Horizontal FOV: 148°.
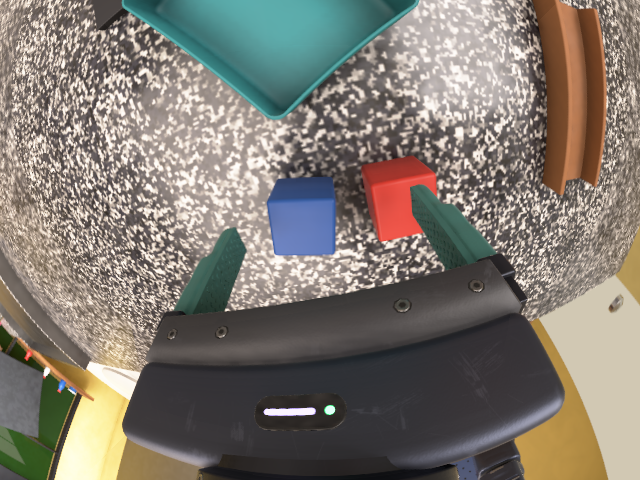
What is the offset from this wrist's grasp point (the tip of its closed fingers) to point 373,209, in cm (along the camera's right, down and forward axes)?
(3.8, -1.0, 2.9)

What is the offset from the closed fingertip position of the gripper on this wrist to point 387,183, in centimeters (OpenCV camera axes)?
(4.5, -2.6, 1.2)

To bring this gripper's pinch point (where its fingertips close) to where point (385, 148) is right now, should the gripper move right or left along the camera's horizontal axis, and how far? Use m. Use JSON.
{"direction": "right", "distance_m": 0.054}

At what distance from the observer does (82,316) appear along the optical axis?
369mm

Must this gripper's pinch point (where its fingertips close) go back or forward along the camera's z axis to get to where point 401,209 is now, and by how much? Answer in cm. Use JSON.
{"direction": "forward", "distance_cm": 2.3}

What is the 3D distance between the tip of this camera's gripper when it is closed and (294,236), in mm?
43

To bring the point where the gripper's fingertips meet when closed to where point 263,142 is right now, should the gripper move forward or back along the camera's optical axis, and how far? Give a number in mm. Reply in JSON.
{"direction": "forward", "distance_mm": 43}

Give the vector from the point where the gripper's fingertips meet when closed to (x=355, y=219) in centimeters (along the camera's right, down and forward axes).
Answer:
(3.2, -0.7, 8.5)

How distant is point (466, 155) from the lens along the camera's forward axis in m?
0.197

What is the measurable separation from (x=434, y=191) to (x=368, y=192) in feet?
0.168

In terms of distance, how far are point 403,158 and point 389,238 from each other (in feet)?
0.232

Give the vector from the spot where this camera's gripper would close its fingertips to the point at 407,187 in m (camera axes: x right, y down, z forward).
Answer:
(0.060, -0.024, 0.013)

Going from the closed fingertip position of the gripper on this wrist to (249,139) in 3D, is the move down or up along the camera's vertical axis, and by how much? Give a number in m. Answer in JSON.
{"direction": "up", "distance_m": 0.072}

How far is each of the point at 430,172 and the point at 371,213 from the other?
0.205ft

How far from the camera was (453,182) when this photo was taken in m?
0.213

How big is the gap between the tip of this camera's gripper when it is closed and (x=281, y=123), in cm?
9.5

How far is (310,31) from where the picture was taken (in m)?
0.141

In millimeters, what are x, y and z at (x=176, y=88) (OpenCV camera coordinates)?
(-124, -131, 162)

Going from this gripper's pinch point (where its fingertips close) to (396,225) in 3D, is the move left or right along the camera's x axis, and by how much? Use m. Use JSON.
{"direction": "right", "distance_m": 0.056}

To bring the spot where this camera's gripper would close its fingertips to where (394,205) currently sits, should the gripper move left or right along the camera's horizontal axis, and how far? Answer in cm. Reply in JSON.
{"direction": "right", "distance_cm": 5.2}
